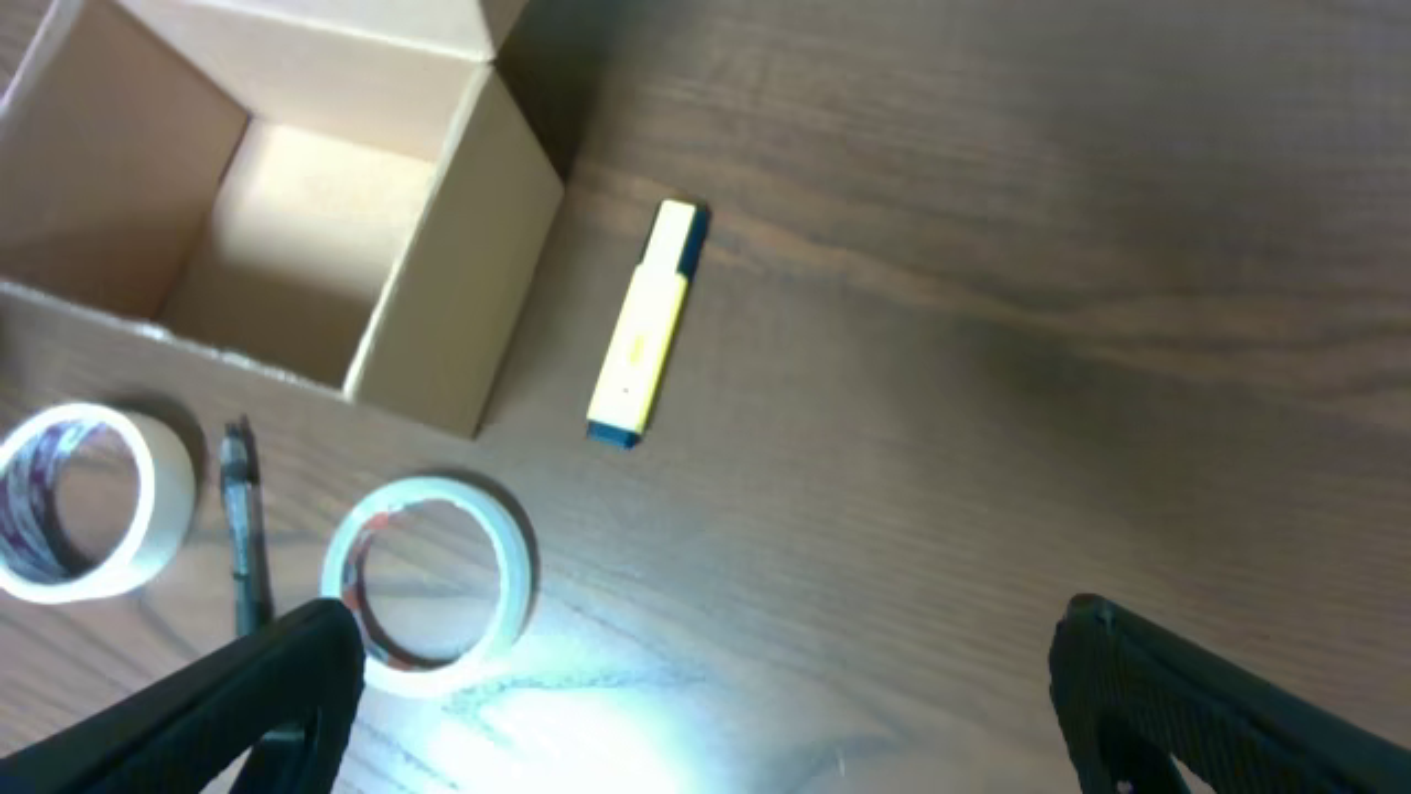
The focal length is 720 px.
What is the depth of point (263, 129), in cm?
38.3
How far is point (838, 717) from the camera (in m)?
0.296
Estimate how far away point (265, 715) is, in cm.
7.6
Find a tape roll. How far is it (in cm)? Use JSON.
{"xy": [40, 581], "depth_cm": 33.6}
